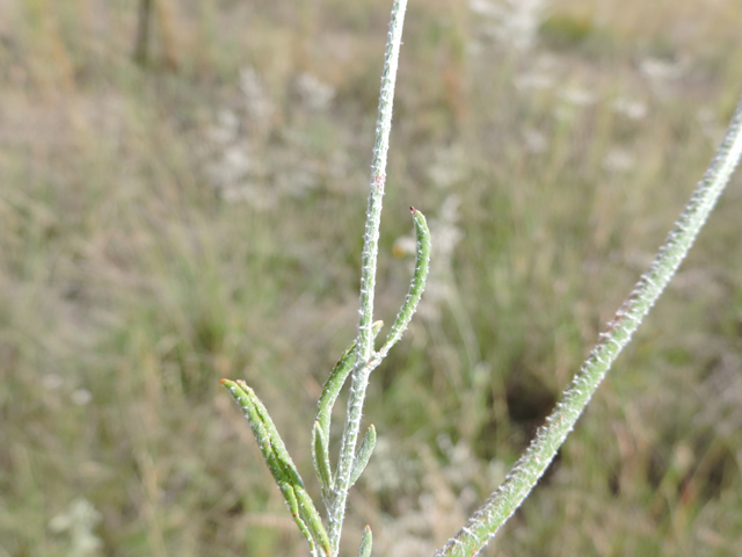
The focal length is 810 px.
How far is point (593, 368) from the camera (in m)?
0.108
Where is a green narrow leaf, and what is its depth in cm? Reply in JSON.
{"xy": [414, 283], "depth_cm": 10.8}
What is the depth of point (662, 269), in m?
0.107
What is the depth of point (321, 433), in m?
0.115
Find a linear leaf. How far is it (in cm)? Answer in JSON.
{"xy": [363, 454], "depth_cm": 11.7}
